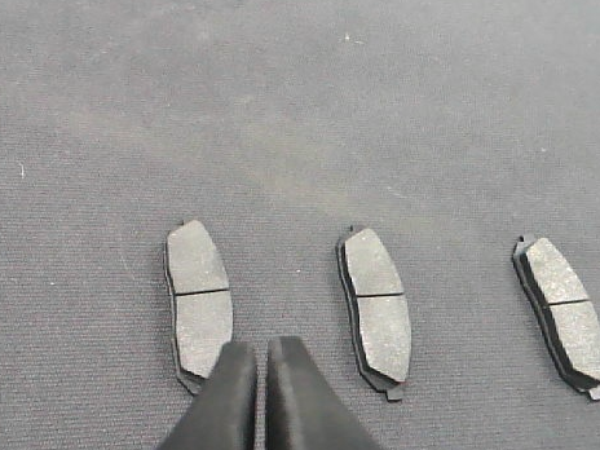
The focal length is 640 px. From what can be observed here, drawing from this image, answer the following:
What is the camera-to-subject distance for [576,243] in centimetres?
47.8

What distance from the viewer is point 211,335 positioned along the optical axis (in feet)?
1.177

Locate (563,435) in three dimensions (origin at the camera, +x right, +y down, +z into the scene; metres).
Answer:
(0.158, 0.127, 0.398)

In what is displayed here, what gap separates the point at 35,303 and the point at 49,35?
0.699 ft

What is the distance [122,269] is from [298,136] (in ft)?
0.542

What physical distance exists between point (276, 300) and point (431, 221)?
5.23 inches

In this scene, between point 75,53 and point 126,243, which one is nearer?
point 126,243

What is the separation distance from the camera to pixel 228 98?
18.44 inches

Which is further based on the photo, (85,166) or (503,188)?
(503,188)

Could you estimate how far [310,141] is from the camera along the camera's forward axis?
0.467 metres

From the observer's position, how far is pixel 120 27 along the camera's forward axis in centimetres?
47.8

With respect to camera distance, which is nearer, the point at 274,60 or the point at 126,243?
the point at 126,243

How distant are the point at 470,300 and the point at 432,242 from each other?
46 mm

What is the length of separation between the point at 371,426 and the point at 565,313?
155 millimetres

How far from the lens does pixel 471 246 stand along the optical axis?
45.3cm

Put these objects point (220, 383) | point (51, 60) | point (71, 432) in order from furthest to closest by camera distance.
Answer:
point (51, 60) > point (71, 432) > point (220, 383)

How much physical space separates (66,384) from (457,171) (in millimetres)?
312

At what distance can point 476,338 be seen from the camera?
417mm

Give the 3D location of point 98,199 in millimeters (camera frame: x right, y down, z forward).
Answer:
(-128, -16, 398)

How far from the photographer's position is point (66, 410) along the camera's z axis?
0.331m

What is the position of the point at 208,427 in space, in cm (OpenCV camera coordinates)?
(-1.2, 2.8, 8.7)

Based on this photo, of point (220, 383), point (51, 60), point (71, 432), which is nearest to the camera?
point (220, 383)

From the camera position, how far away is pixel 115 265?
0.378 m
